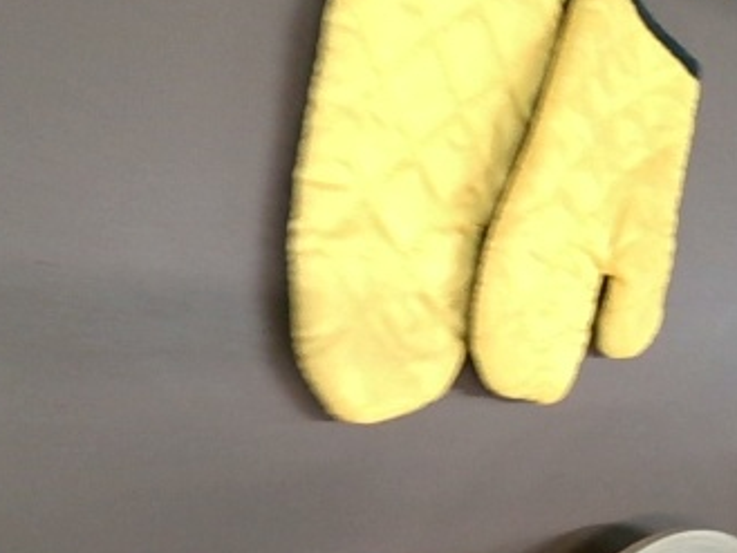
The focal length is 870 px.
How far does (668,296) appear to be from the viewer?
1.724 ft

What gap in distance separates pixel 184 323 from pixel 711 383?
0.372 meters

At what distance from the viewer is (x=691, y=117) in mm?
494

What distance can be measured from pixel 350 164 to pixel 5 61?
13.1 cm

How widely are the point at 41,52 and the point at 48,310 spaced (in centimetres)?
8.6

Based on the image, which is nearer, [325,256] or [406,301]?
[325,256]

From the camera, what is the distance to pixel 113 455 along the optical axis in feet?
1.045

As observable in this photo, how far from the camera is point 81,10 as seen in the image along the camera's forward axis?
1.037ft

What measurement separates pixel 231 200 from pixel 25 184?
7.6cm

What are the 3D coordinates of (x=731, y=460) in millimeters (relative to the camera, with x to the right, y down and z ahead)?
(251, 127, 572)

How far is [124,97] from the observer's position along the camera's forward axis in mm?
324

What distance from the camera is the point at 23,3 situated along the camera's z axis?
1.001 feet

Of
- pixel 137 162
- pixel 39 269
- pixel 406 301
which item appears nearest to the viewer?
pixel 39 269

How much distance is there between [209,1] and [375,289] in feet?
0.419

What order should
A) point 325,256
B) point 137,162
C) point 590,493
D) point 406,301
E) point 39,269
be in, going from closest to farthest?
point 39,269
point 137,162
point 325,256
point 406,301
point 590,493

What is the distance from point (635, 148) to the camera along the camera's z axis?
1.507 feet

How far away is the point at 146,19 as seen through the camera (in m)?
0.330

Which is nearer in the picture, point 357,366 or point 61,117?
point 61,117

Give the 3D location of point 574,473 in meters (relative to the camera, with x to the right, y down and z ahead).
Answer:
(0.116, 0.111, 0.473)

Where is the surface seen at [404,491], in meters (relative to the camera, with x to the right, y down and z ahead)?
(0.017, 0.101, 0.398)

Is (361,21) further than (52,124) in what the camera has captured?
Yes

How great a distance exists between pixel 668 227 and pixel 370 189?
0.671 feet

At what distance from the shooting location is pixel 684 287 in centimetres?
53.6
